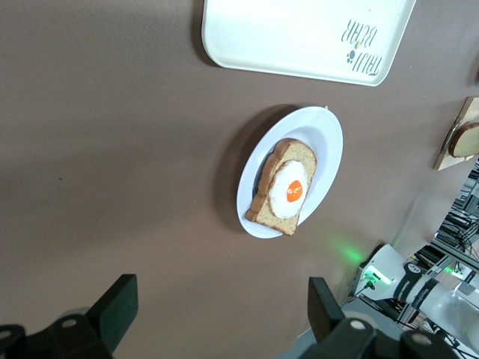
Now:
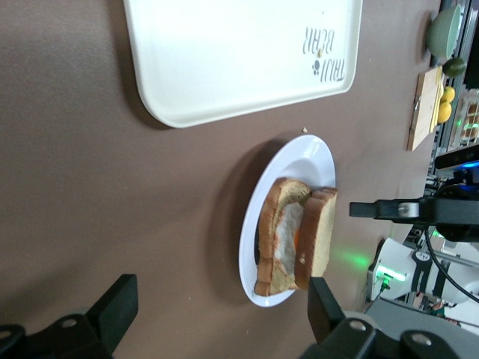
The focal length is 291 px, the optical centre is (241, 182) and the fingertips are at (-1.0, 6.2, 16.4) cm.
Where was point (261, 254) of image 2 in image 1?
[258, 191]
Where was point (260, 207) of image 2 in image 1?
[266, 152]
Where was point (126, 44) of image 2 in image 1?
out of view
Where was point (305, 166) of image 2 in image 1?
[317, 137]
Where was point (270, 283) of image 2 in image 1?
[258, 213]
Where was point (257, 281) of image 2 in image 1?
[249, 209]
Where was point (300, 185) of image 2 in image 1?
[308, 150]
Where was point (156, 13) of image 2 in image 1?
out of view
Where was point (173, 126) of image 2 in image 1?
[218, 64]
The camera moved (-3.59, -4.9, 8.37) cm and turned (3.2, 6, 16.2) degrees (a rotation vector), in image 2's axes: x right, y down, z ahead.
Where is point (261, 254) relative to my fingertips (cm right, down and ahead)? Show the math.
In image 1: (258, 191)
Lens distortion: small
Corrected for the turn = (258, 191) rotated by (-3.2, -6, -16.2) degrees = (232, 206)
Disparity in y = 206 - 254 = -48 px
Pixels from centre = 206 - 182 = 24 px
Depth = (focal length · move down - pixels from centre · move ahead) / disparity = (291 · (-4.9) - 24 · 8.37) / (-48) = (-1425.9 - 200.88) / (-48) = -1626.78 / (-48) = 33.9 cm
Right of the camera = (x - centre x) · depth / focal length = (261 - 241) · 33.9 / 291 = 2.3 cm
Down from the camera = (y - centre y) · depth / focal length = (254 - 182) · 33.9 / 291 = 8.4 cm
Offset = (right, down, depth) - fingertips = (2.3, 8.4, 33.9) - (-1.0, 6.2, 16.4) = (3.3, 2.2, 17.5) cm
Would closing now pinch that exact spot? no
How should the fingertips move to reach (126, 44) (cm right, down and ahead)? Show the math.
In image 1: out of view, so can't triangulate
Depth ≈ 19.4 cm
Right of the camera ≈ -7.8 cm
Down from the camera ≈ -9.3 cm
Offset = (right, down, depth) - fingertips = (-7.8, -9.3, 19.4) - (-1.0, 6.2, 16.4) = (-6.8, -15.5, 3.0) cm
Would closing now pinch that exact spot? no
